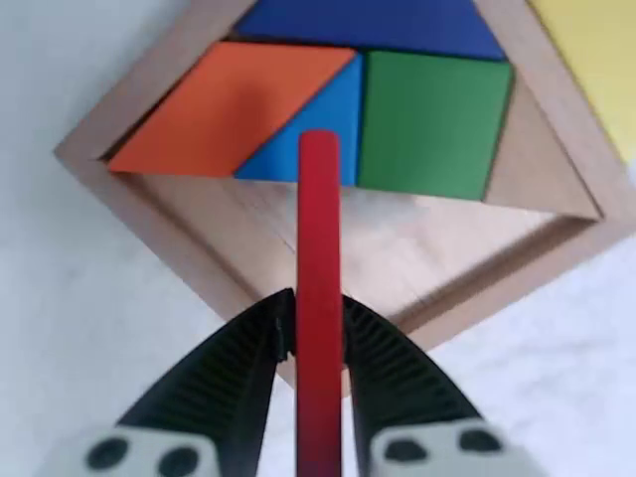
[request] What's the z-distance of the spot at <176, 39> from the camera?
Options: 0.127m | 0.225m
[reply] 0.127m
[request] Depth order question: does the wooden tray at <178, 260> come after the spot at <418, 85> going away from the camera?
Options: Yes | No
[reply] Yes
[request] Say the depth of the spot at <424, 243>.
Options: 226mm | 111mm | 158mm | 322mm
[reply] 158mm
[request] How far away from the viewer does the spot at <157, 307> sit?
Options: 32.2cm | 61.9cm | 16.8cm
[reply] 16.8cm
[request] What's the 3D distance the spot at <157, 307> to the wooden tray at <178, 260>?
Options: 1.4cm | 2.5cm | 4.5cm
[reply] 2.5cm
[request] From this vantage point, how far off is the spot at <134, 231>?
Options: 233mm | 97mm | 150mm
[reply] 150mm
